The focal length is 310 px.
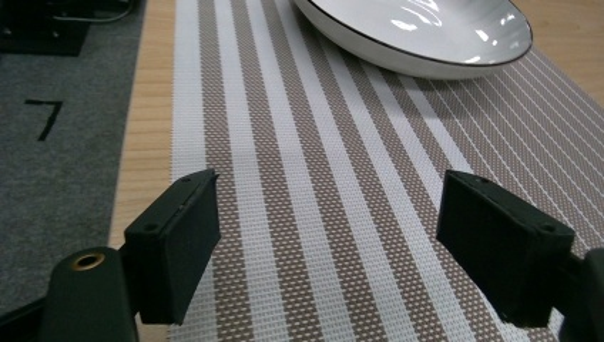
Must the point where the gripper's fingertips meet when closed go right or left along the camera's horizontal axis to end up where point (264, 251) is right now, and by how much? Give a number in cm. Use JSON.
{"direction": "left", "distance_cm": 2.4}

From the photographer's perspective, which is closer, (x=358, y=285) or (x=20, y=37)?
(x=358, y=285)

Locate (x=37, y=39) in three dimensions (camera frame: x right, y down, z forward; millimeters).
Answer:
(-945, -472, 1097)

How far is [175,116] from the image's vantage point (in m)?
0.15

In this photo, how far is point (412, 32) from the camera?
244 mm

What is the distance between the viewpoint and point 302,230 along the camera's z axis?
0.414 ft

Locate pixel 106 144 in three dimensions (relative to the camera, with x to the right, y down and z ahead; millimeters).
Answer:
(-569, -77, 892)

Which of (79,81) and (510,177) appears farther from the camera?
(79,81)

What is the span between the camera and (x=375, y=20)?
0.805 ft

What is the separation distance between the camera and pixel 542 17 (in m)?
0.32

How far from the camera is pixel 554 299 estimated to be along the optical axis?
6.6 centimetres

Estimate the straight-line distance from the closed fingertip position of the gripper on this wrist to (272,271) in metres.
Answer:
0.04

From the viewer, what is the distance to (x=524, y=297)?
2.64 inches

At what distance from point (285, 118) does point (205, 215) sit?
89mm

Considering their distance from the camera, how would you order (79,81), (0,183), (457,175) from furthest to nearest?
1. (79,81)
2. (0,183)
3. (457,175)

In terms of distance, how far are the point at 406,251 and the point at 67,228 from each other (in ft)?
2.82

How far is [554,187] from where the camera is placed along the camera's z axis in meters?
0.17

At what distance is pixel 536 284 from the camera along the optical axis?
0.216ft

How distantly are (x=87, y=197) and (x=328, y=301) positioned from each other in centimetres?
87.8

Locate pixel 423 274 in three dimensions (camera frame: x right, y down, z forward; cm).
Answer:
(4.9, 4.2, 12.4)

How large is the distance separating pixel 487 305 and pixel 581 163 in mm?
131

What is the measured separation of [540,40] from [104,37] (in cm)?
138.3

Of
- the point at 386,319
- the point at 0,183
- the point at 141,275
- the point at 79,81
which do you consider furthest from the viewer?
the point at 79,81

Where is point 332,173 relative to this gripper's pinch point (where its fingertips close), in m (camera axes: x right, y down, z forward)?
(0.005, -0.007, 0.033)

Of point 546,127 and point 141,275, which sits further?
point 546,127

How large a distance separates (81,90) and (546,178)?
122.2 centimetres

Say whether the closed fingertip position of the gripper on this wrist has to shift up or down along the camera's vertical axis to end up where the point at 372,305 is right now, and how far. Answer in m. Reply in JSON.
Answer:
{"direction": "down", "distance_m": 0.042}
